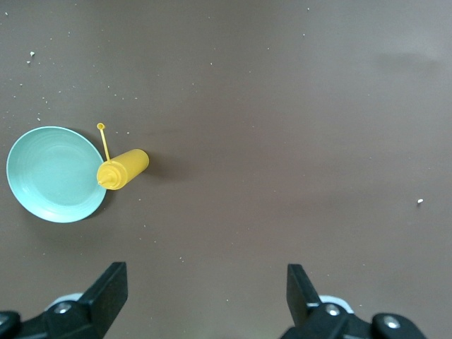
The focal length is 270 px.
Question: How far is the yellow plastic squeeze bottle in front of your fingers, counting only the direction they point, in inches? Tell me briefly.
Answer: 10.6 inches or so.

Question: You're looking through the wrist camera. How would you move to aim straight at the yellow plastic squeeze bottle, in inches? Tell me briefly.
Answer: About 6.0 inches to the left and 1.2 inches up.

